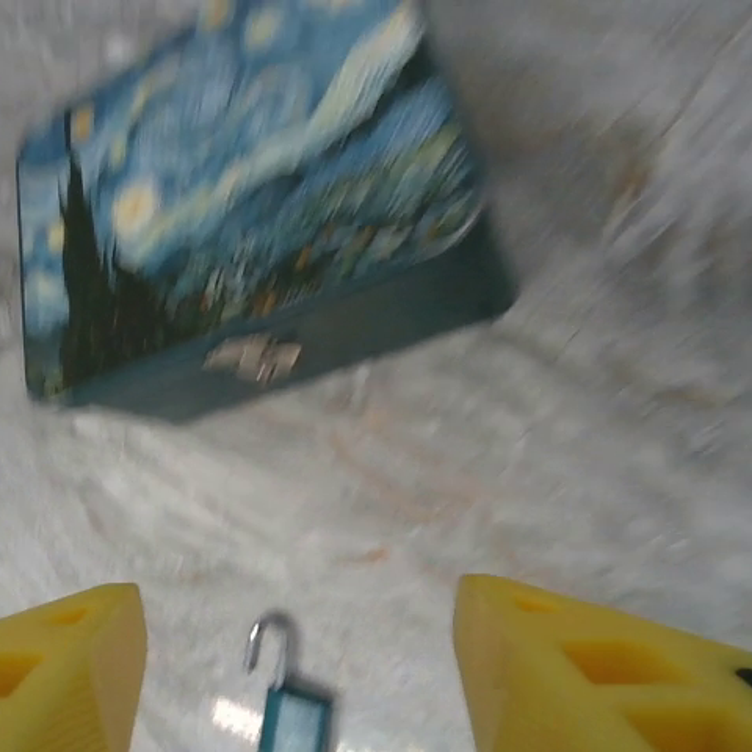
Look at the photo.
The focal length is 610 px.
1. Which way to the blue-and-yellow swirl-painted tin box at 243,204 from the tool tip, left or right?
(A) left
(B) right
(A) left
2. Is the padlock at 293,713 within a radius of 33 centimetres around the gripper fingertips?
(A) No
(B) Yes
(B) Yes
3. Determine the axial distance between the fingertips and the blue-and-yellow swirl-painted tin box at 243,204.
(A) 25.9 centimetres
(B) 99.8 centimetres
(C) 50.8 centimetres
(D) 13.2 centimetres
(D) 13.2 centimetres
